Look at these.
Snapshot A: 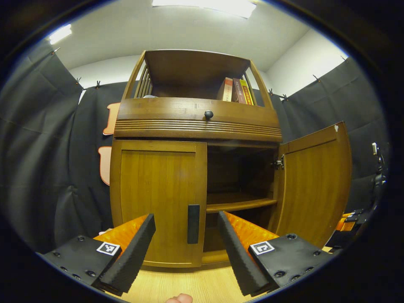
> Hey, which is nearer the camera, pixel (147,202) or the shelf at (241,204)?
pixel (147,202)
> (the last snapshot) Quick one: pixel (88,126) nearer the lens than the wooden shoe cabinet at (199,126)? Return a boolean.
false
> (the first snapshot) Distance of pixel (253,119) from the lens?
about 16.8 in
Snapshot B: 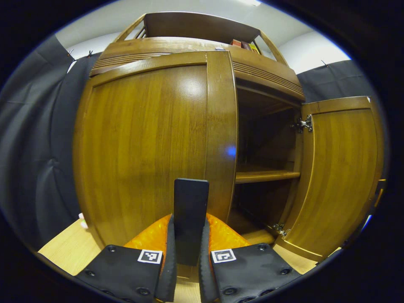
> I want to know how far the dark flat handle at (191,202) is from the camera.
about 4.5 in
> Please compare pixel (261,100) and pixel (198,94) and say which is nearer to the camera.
pixel (198,94)
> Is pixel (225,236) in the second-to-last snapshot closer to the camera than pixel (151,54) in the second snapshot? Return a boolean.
true
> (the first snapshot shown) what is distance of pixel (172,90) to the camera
about 32.4 in
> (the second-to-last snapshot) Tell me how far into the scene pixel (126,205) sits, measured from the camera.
about 12.0 in
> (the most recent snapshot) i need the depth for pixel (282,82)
about 10.8 in
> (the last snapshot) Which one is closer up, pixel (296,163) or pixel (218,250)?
pixel (218,250)
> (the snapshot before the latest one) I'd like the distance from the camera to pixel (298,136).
about 40.2 in
